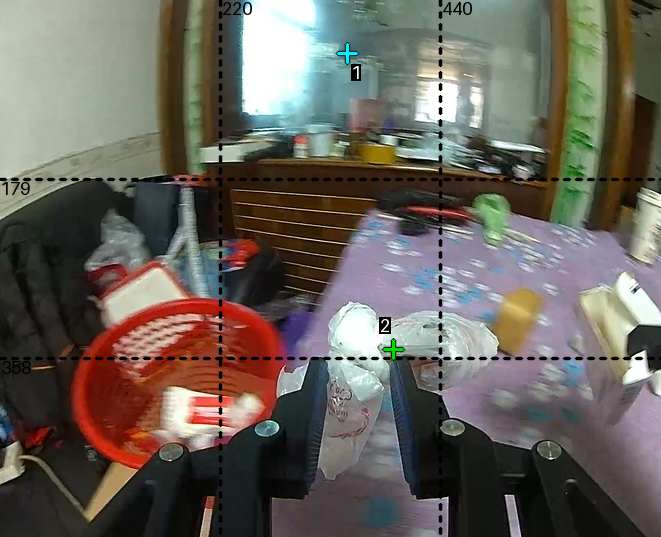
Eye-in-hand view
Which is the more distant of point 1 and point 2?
point 1
